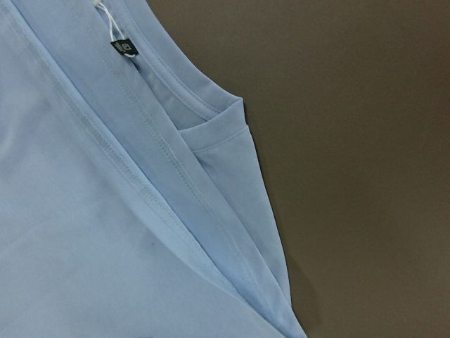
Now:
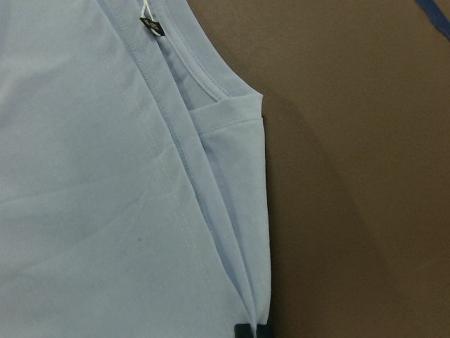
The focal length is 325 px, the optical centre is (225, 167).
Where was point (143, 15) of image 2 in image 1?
[112, 37]
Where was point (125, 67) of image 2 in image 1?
[109, 94]
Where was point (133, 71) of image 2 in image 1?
[117, 98]
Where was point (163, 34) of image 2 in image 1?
[137, 53]
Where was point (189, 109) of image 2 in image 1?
[179, 129]
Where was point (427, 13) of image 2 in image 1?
out of view
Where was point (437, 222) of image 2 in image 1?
out of view
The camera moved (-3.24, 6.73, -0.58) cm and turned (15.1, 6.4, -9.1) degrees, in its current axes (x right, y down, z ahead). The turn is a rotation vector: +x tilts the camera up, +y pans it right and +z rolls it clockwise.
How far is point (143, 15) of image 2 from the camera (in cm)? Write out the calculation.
In image 1: (112, 37)
Lens distortion: small
Without the rotation = (112, 37) rotated by (-15.1, -6.4, 9.1) degrees = (95, 107)
Disparity in y = 107 - 15 = 92 px
Pixels from centre = 107 - 167 = -60 px
Depth = (focal length * move down - pixels from centre * move ahead) / disparity = (325 * 6.73 - (-60) * (-0.58)) / 92 = (2187.25 - 34.8) / 92 = 2152.45 / 92 = 23.4 cm
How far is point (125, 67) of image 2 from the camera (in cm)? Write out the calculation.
In image 1: (109, 94)
Lens distortion: small
Without the rotation = (109, 94) rotated by (-15.1, -6.4, 9.1) degrees = (77, 159)
Disparity in y = 159 - 67 = 92 px
Pixels from centre = 159 - 167 = -8 px
Depth = (focal length * move down - pixels from centre * move ahead) / disparity = (325 * 6.73 - (-8) * (-0.58)) / 92 = (2187.25 - 4.64) / 92 = 2182.61 / 92 = 23.7 cm
